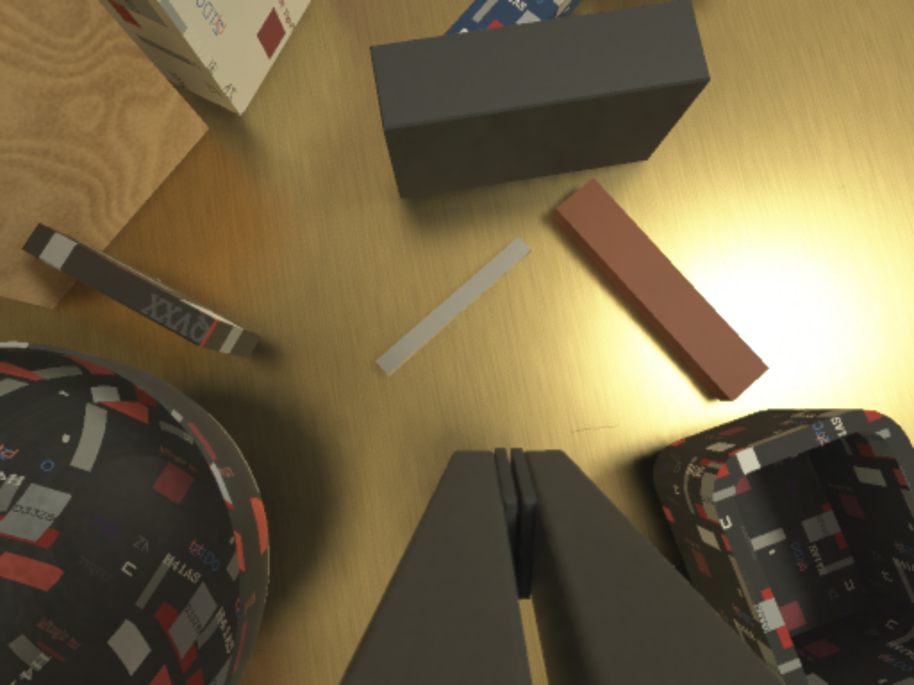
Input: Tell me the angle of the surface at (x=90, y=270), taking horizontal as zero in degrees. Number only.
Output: 0
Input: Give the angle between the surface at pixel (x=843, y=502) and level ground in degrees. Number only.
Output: 90
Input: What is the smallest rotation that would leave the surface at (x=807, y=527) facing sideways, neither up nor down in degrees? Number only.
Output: 90
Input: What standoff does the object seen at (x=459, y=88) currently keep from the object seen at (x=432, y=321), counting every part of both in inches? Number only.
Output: 1.1
